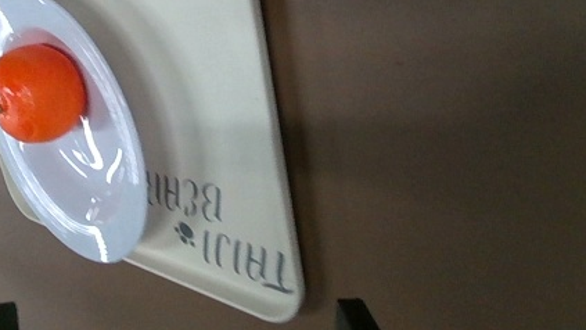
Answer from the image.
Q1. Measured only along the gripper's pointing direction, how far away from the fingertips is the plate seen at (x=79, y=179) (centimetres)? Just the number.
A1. 31.6

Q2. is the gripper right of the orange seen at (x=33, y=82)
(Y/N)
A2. Y

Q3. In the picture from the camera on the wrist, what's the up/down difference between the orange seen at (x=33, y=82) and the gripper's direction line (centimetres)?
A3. up 5.5

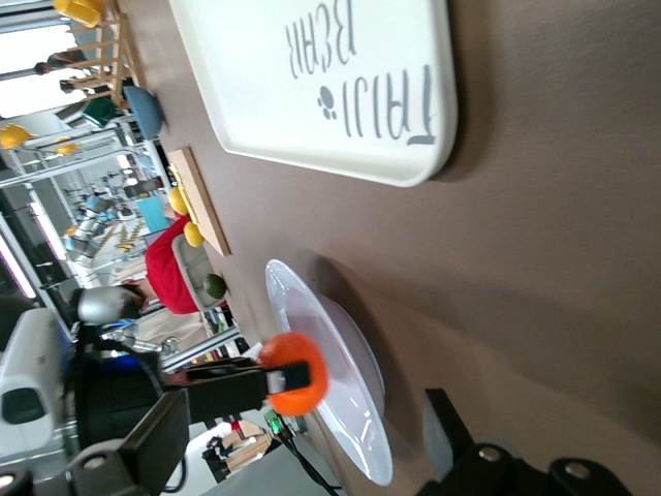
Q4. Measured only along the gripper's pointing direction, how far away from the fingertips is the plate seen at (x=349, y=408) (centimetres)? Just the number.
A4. 22.2

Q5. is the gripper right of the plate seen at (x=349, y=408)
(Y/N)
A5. N

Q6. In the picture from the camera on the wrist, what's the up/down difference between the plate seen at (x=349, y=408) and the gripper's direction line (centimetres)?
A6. down 12.6

